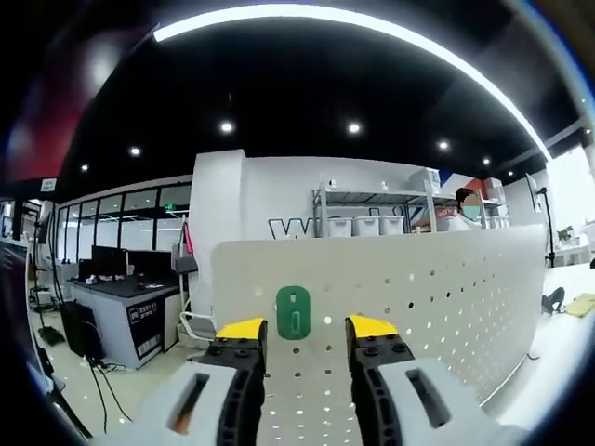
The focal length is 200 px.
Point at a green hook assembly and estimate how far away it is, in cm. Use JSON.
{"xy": [294, 311], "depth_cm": 13.8}
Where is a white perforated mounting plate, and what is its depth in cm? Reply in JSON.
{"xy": [437, 288], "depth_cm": 15.0}
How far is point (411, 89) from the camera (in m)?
1.740
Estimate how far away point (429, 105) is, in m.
1.925
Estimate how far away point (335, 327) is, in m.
0.139
